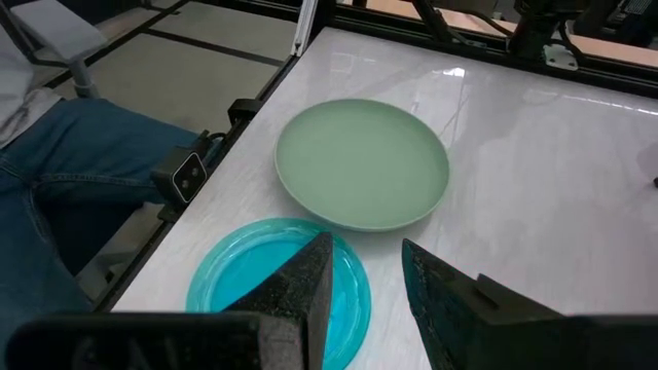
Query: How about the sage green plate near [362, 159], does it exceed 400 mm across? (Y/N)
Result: N
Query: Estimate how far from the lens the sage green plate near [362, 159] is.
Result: The sage green plate near [362, 159] appears at a camera distance of 402 mm.
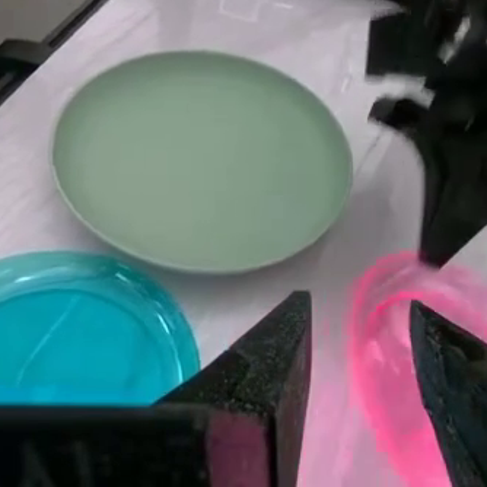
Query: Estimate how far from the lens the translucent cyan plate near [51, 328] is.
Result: The translucent cyan plate near [51, 328] appears at a camera distance of 252 mm.
